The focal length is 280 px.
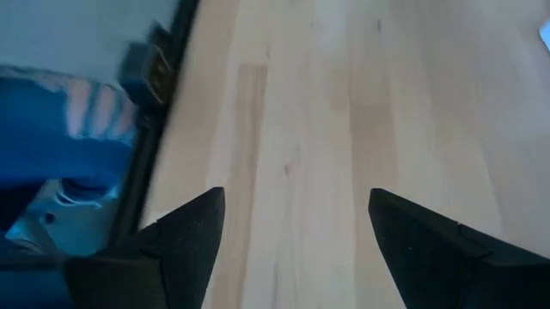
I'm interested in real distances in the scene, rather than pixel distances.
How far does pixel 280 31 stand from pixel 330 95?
10.9 centimetres

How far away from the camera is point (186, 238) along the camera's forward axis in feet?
0.228

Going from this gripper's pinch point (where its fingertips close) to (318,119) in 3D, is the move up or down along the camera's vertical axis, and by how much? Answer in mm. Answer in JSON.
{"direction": "up", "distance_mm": 53}

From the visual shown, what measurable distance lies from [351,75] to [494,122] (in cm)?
16.7

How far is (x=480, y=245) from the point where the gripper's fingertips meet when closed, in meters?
0.059

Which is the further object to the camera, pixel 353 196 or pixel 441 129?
pixel 441 129

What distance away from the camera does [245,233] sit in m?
0.249

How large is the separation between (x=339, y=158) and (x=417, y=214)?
203mm

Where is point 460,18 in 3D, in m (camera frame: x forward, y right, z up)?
(0.373, 0.252, 0.181)

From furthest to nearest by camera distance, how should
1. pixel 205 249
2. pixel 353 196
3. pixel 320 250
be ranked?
pixel 353 196 → pixel 320 250 → pixel 205 249

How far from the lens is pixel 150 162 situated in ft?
0.890

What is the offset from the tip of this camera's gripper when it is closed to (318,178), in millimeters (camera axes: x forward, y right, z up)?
(163, 33, -7)

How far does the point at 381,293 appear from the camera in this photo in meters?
0.234

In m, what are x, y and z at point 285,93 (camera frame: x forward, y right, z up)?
(0.310, 0.013, 0.065)

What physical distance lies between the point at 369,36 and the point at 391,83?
0.074 meters

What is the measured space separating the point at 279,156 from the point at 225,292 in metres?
0.130

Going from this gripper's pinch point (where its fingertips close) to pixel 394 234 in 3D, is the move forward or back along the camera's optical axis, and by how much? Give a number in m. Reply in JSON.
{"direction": "back", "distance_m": 0.020}

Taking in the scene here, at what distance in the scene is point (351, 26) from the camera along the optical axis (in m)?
0.356

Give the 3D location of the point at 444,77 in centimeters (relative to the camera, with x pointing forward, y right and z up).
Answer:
(33.0, 20.4, 8.9)

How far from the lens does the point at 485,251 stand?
6.1 cm

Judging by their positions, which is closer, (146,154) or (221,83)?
(146,154)

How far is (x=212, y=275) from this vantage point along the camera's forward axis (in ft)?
0.771

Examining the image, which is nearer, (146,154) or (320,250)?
(320,250)

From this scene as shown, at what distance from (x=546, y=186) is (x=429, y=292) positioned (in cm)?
31.5

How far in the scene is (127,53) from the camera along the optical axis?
0.252 m

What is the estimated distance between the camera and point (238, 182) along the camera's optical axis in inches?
10.53

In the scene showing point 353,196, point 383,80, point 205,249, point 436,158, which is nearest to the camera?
point 205,249
